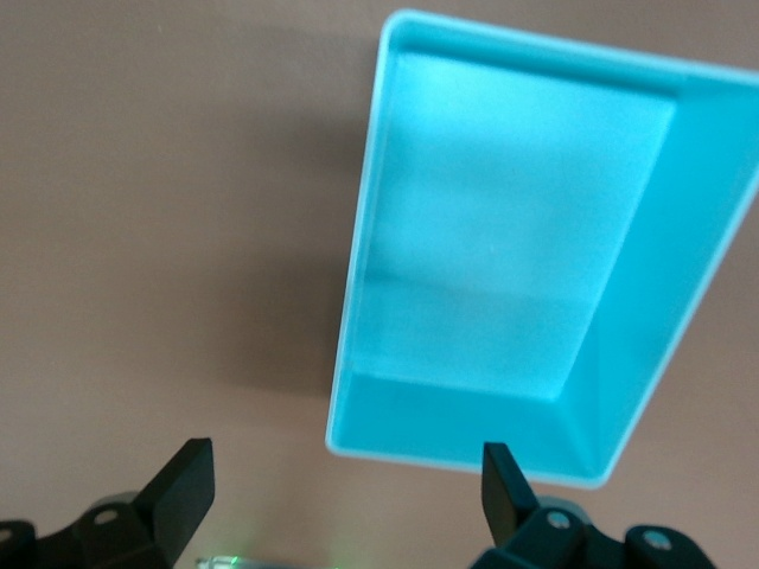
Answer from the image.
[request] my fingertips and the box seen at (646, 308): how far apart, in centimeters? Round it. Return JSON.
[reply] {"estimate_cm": 29}
